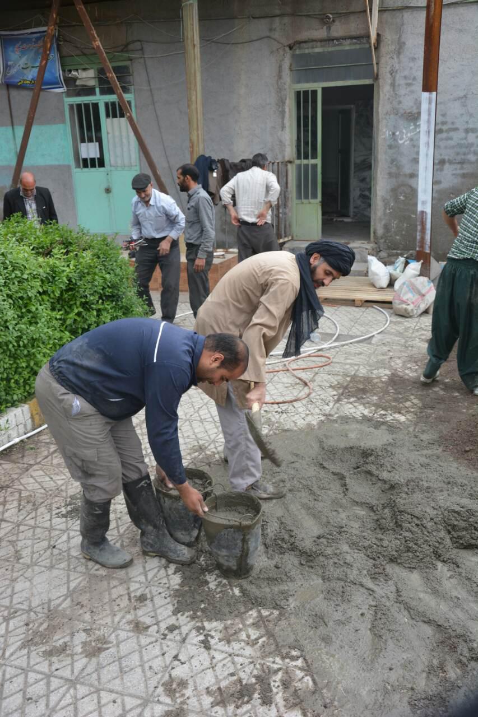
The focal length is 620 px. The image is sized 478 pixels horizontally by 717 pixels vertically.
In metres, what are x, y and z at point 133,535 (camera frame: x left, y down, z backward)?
(0.63, 1.07, -3.70)

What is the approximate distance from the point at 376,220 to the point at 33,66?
23.3 ft

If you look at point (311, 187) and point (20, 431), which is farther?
point (311, 187)

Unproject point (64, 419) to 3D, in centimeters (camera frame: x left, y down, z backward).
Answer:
(84, 29, -297)

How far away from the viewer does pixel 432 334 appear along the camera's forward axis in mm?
5746

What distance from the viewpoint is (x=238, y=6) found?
1046cm

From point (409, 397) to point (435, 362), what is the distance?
45cm

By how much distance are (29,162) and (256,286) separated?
10.3 m

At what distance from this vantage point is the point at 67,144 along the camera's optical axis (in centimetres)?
1198

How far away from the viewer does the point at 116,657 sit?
2803 millimetres

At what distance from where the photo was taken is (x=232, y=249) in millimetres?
11219

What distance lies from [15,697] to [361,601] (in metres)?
1.65

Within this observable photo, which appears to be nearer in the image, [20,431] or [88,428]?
[88,428]

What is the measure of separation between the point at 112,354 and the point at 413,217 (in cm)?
875

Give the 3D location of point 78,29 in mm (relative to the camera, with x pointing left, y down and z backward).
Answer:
(2974, -6098, -11430)

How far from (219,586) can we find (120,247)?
4.15m

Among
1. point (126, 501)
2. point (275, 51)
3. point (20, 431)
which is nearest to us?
point (126, 501)

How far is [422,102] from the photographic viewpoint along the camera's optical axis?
8.39 metres

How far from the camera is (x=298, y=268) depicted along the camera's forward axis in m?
3.56

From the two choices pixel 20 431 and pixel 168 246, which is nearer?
pixel 20 431

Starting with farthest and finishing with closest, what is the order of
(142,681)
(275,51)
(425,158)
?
(275,51)
(425,158)
(142,681)

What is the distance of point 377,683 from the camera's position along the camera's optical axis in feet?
8.61

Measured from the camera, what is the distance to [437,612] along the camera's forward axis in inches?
118
